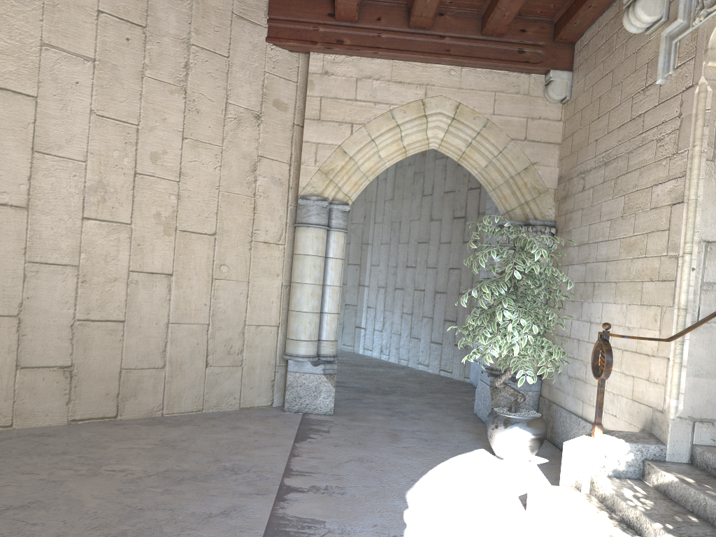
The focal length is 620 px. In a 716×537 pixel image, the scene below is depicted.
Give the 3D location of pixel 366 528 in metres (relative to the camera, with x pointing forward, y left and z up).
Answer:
(2.73, -0.04, -1.02)

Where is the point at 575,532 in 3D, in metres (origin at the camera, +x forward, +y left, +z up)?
(2.58, -0.91, -0.98)

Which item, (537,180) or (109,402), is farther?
(537,180)

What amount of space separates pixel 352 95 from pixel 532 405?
293 cm

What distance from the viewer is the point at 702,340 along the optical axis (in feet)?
10.3

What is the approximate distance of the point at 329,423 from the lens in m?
4.76

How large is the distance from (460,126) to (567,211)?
111cm

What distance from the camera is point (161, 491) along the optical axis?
297 centimetres

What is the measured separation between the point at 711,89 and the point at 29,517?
3.73 metres

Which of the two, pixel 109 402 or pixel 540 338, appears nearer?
pixel 540 338

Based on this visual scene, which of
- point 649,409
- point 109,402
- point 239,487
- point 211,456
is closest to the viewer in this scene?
point 239,487

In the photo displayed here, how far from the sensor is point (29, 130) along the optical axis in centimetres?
379

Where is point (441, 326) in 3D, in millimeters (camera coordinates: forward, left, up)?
(8252, -1113, -384)

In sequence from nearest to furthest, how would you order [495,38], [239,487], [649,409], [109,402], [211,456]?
[239,487] < [649,409] < [211,456] < [109,402] < [495,38]

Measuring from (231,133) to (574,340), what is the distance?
2.99 meters

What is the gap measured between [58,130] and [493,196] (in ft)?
11.1

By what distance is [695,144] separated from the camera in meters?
3.14

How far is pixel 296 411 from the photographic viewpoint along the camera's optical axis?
5.03 meters

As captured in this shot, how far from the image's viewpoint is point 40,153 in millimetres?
3844

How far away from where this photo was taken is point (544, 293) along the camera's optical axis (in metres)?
3.98

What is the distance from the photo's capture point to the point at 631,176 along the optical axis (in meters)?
3.80

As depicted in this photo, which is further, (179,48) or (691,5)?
(179,48)

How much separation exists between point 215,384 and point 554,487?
2.68m
